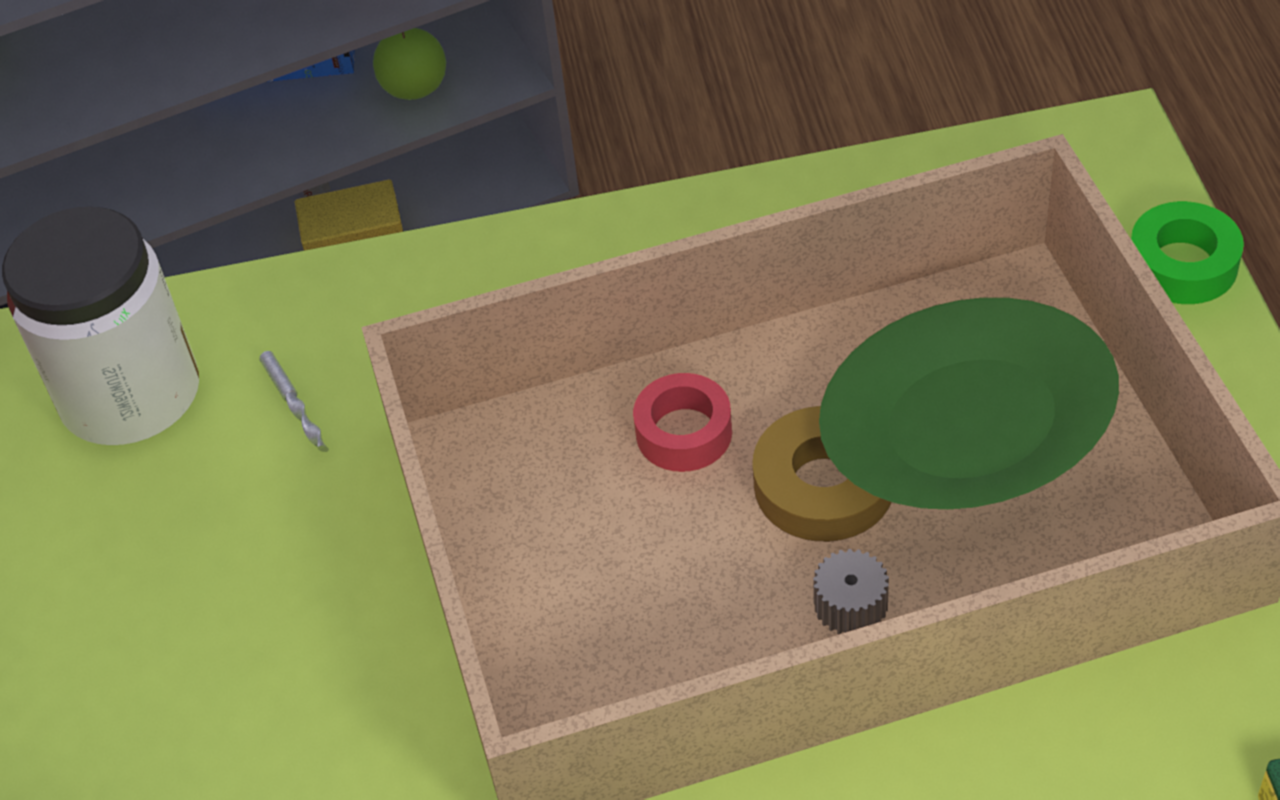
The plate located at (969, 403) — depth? 102.9 cm from the camera.
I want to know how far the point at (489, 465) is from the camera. It's about 106.6 cm away.
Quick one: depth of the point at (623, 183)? It's 222.7 cm away.
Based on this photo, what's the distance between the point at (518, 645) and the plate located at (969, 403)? Roughly 25.4 cm in a straight line.
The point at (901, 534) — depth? Depth: 101.9 cm.
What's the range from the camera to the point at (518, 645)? Approximately 99.5 cm.
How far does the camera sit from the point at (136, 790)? It's about 96.4 cm away.
